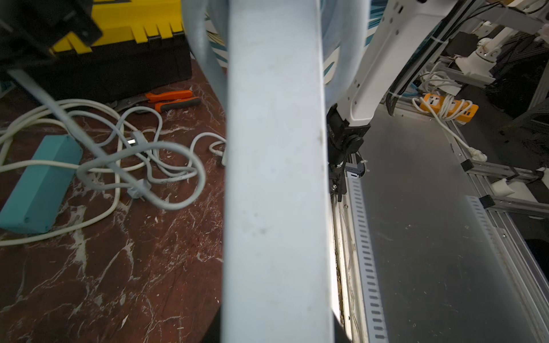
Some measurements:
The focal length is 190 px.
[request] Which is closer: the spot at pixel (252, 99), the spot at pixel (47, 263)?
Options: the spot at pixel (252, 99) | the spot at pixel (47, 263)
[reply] the spot at pixel (252, 99)
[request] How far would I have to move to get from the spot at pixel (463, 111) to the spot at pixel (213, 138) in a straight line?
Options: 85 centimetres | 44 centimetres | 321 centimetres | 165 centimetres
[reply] 85 centimetres
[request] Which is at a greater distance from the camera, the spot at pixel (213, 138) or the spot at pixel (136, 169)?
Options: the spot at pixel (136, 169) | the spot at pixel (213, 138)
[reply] the spot at pixel (213, 138)
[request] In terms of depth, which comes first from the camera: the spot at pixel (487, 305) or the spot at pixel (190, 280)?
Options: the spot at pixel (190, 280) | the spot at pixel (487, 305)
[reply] the spot at pixel (190, 280)
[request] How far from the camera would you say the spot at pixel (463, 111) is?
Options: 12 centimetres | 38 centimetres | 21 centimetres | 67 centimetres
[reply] 67 centimetres
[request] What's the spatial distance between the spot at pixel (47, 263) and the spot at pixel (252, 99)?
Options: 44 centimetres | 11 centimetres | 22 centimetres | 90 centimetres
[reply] 44 centimetres
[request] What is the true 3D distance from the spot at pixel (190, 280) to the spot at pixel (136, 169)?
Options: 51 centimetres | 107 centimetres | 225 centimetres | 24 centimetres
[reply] 24 centimetres
